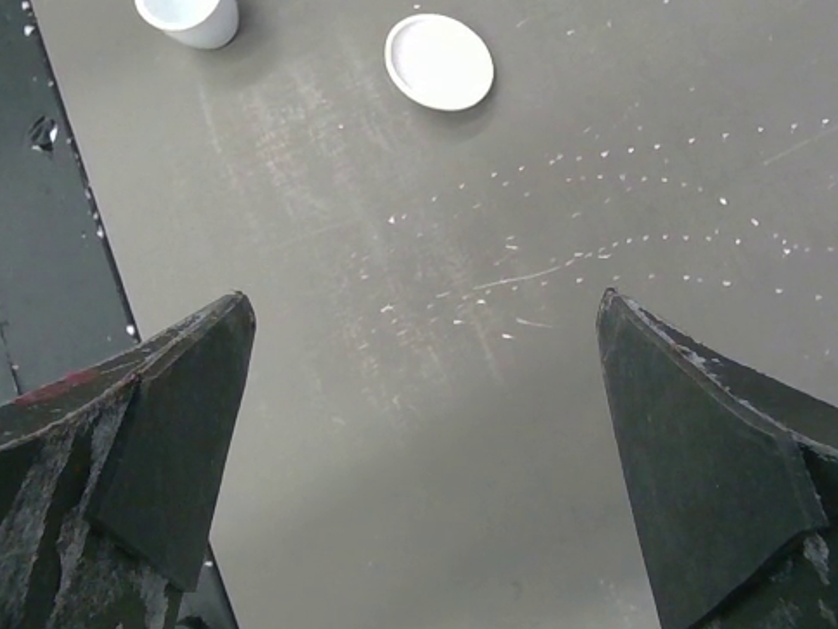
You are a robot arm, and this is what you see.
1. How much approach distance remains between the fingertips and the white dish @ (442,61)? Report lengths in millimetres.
187
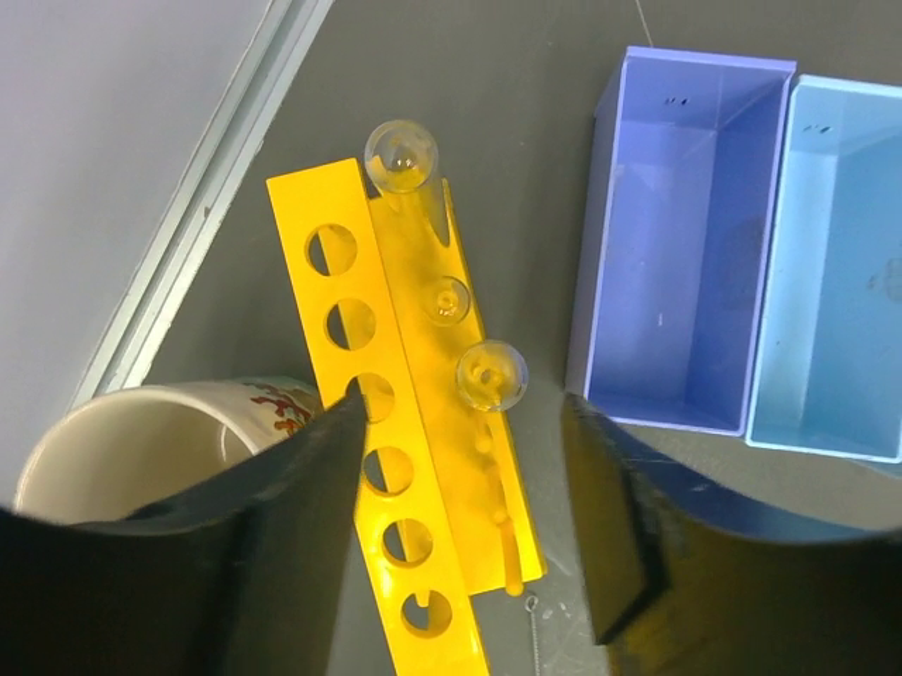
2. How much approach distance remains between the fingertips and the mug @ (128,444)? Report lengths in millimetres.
29
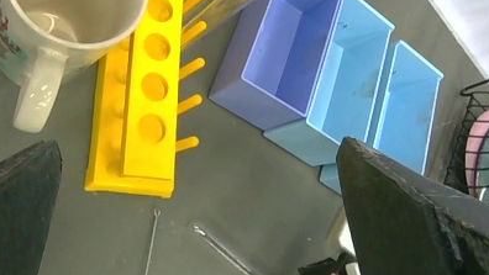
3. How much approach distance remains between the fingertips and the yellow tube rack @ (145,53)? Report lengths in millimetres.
171
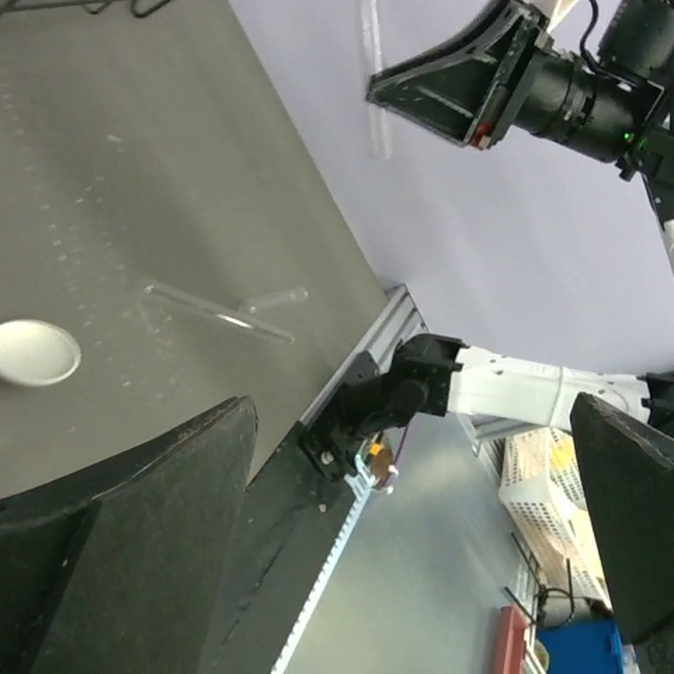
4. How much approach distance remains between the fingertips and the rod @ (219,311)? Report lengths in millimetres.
270
